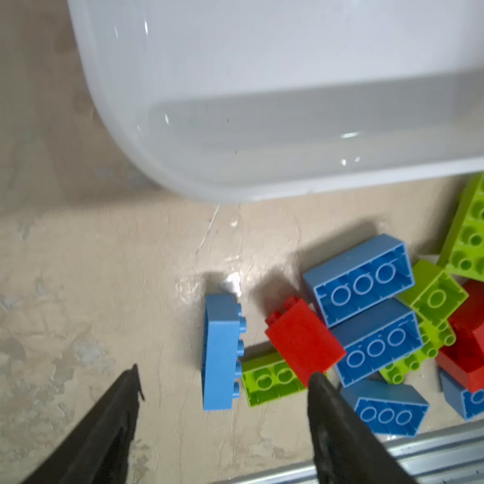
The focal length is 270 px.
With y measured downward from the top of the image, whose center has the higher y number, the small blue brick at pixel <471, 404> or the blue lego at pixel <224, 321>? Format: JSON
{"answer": "the small blue brick"}
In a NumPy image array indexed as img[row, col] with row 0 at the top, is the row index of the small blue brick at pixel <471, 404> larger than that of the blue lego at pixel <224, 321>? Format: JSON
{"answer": "yes"}
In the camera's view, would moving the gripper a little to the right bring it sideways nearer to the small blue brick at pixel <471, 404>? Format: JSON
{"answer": "yes"}
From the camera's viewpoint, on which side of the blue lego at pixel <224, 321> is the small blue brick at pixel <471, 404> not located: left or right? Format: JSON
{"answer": "left"}
